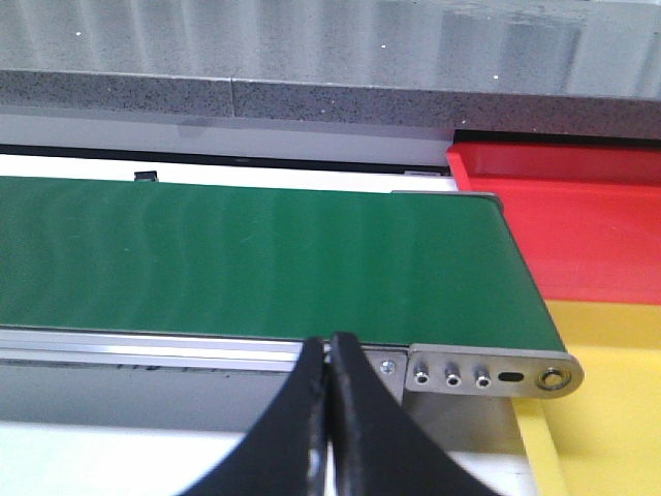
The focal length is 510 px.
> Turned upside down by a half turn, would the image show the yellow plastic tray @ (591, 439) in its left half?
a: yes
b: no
a: yes
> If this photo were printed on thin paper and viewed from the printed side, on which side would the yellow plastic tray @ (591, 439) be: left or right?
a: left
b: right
b: right
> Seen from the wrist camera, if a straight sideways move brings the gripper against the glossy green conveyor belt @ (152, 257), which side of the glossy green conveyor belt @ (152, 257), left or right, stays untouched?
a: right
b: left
b: left
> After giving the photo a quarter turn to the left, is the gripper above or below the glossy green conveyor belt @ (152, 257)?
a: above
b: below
a: above
